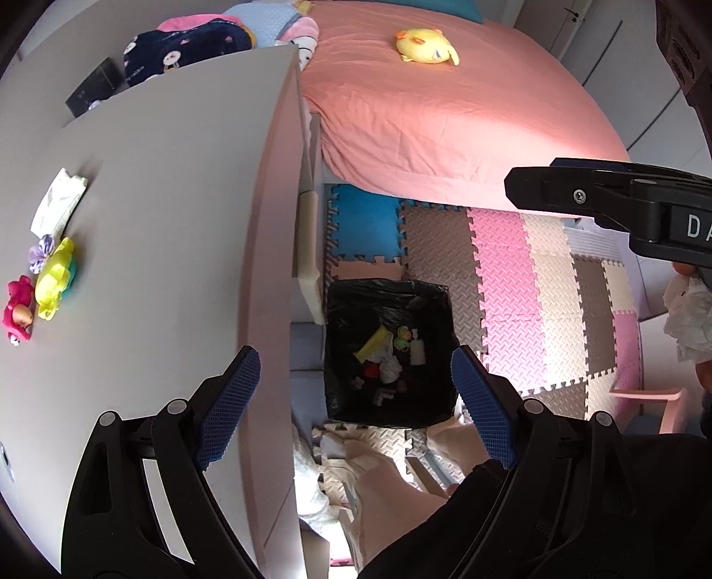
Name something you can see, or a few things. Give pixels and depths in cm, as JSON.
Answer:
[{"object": "bin", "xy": [434, 307], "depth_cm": 77.0}, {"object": "trash", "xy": [387, 356], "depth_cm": 81.8}, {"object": "desk", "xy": [178, 223], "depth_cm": 15.3}]

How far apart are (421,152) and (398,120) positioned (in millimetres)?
133

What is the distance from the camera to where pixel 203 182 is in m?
0.164

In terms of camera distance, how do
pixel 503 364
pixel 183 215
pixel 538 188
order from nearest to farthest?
pixel 538 188 < pixel 183 215 < pixel 503 364

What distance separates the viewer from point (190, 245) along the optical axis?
149mm

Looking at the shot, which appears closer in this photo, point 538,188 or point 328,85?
point 538,188

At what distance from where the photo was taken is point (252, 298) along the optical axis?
0.158m

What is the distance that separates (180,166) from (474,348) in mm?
946

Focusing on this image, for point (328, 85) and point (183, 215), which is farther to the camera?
point (328, 85)

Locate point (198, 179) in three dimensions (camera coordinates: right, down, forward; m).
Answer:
(-0.115, -0.076, 0.165)

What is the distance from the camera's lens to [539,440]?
0.171 ft

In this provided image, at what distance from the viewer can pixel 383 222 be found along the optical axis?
1.013m

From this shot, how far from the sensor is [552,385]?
0.841 metres

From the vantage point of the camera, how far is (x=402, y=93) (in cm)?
62.3

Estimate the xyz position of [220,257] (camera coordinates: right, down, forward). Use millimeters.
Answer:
(-81, -16, 148)

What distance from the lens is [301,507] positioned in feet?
1.994

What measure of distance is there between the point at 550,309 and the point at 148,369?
4.056ft

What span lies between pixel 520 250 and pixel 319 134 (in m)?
0.904
